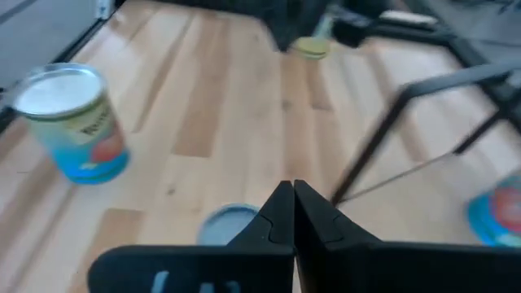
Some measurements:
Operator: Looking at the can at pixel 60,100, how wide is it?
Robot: roughly 6.6 cm
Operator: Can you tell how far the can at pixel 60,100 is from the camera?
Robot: roughly 20.8 cm
